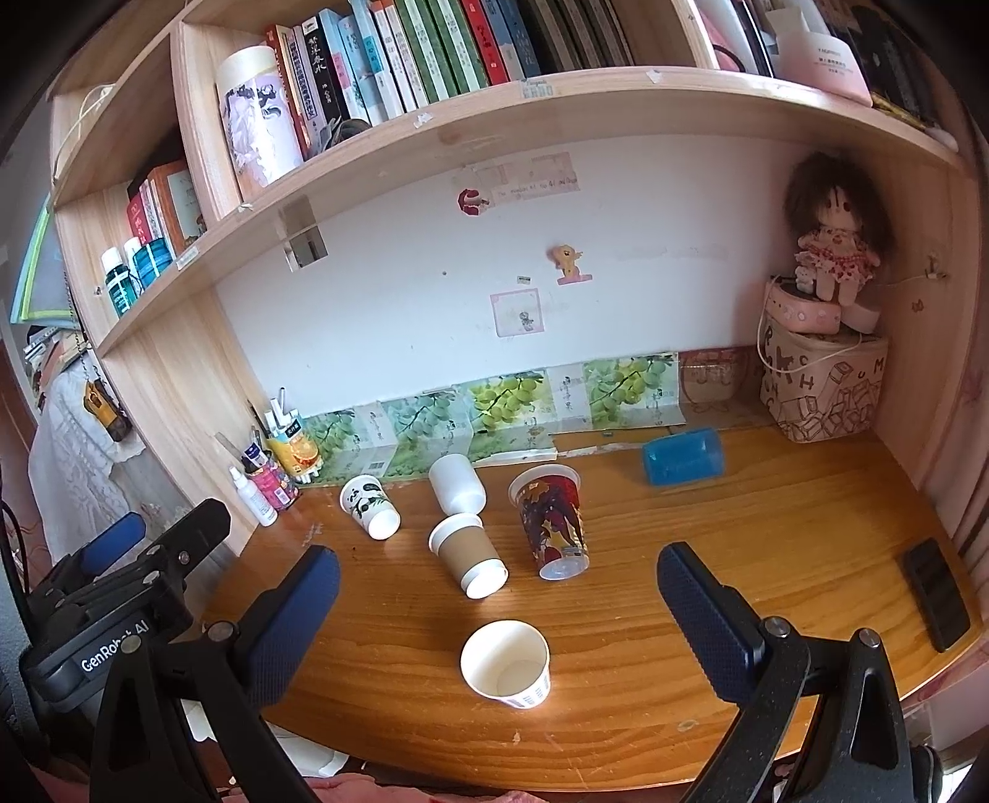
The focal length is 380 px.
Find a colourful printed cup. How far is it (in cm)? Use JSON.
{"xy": [544, 491], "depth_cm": 42.4}
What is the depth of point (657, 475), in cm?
46.3
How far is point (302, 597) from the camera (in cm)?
8.5
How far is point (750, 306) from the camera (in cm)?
48.0
